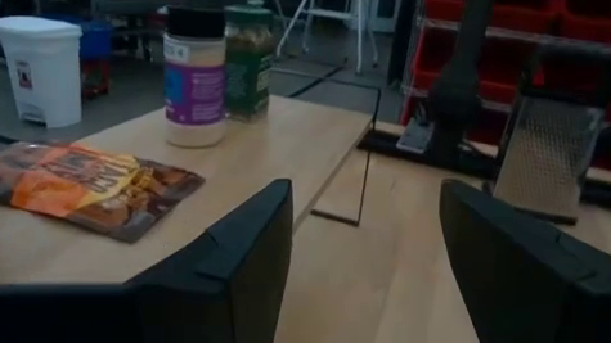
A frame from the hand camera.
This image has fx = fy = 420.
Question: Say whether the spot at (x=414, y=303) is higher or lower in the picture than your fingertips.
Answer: lower

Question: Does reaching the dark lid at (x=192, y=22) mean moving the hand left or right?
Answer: left

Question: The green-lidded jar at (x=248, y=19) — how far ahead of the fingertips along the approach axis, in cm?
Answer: around 30.8 cm

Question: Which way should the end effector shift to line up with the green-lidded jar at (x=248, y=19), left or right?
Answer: left

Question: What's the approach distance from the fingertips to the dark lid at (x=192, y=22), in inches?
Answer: around 8.9 in

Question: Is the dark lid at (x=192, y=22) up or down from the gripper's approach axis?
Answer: up

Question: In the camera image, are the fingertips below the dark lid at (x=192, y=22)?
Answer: yes

